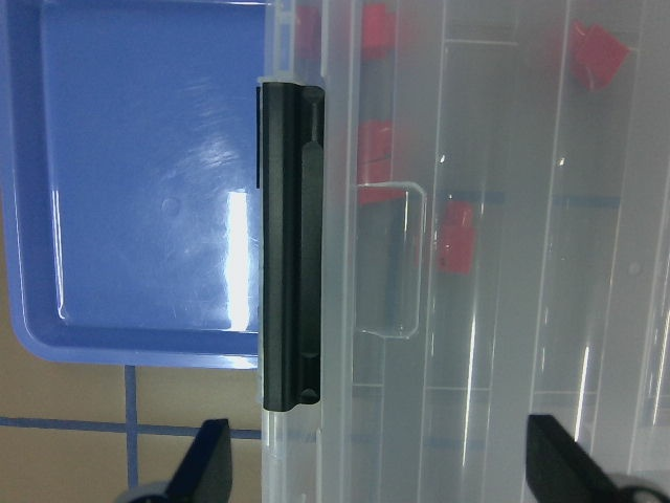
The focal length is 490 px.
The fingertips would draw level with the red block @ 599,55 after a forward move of 24.6 cm.
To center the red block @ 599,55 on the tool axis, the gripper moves 19.2 cm to the right and 18.8 cm up.
